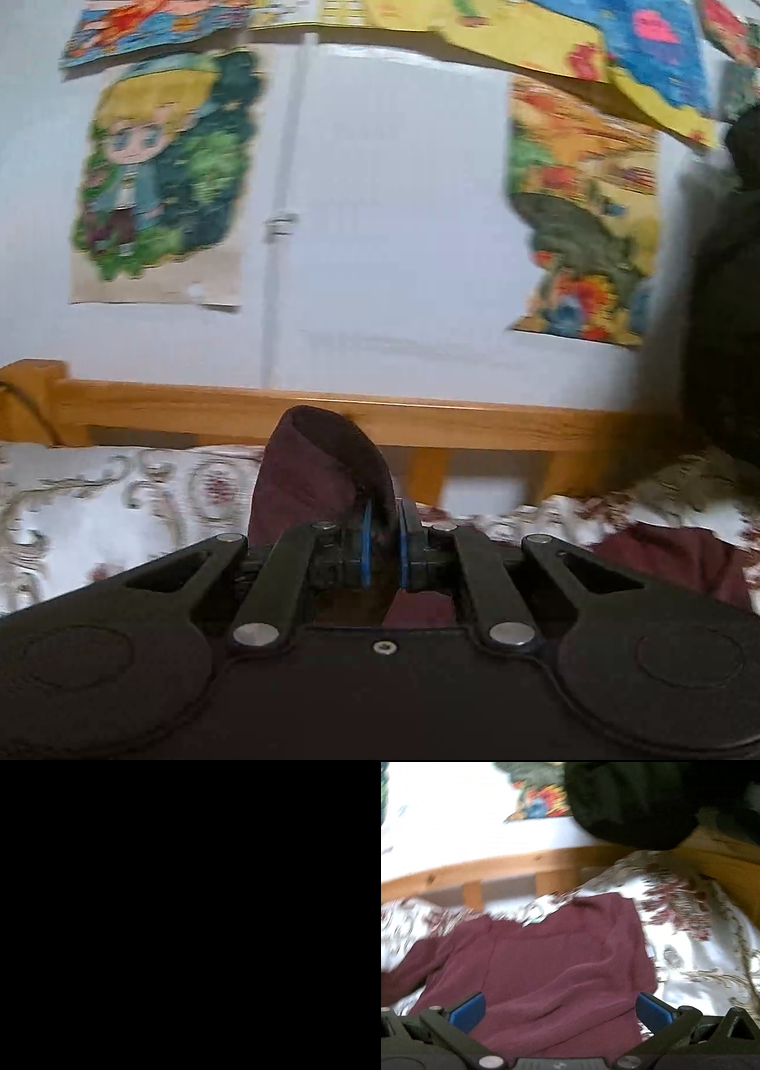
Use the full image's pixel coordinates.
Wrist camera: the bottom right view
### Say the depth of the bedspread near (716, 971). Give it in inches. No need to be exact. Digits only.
12

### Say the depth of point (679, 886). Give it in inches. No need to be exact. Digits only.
16

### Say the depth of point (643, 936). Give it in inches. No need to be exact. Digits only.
13

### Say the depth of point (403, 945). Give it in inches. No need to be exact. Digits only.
17

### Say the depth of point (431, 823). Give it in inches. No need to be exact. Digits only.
21

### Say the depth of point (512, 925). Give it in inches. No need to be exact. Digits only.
19

